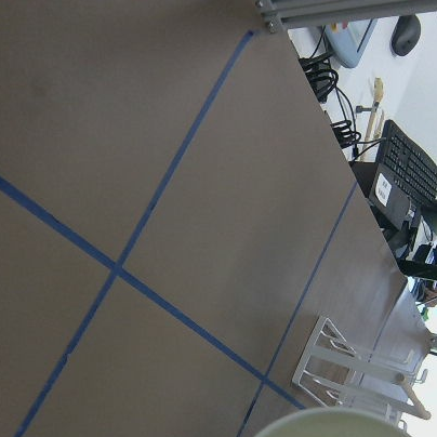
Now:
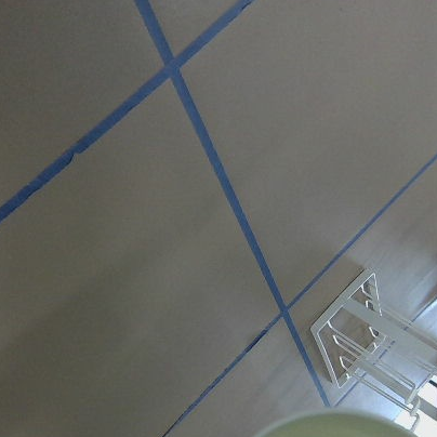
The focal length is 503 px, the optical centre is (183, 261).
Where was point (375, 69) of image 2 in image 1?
[265, 186]
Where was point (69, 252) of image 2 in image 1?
[84, 419]
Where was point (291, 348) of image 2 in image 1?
[282, 403]
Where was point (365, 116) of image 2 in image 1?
[270, 218]
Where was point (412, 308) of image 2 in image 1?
[376, 323]
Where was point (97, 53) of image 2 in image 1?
[63, 287]
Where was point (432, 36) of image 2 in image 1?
[300, 141]
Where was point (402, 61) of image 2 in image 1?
[284, 169]
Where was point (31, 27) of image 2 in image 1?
[17, 297]
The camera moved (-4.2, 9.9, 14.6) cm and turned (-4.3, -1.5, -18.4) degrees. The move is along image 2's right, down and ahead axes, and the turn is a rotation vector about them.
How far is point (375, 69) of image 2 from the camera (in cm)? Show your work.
Match in image 1: (265, 186)
Lens distortion: small
Corrected for the turn = (265, 186) rotated by (4.3, 1.5, 18.4) degrees = (305, 180)
Parallax in y = 180 - 69 = 111 px
Pixels from centre = 180 - 261 = -81 px
Depth = (focal length × move down - pixels from centre × move ahead) / parallax = (503 × 9.9 - (-81) × 14.6) / 111 = (4979.7 - (-1182.6)) / 111 = 6162.3 / 111 = 55.5 cm
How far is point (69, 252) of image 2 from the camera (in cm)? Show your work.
Match in image 1: (84, 419)
Lens distortion: small
Corrected for the turn = (84, 419) rotated by (4.3, 1.5, 18.4) degrees = (61, 342)
Parallax in y = 342 - 252 = 90 px
Pixels from centre = 342 - 261 = 81 px
Depth = (focal length × move down - pixels from centre × move ahead) / parallax = (503 × 9.9 - 81 × 14.6) / 90 = (4979.7 - 1182.6) / 90 = 3797.1 / 90 = 42.2 cm
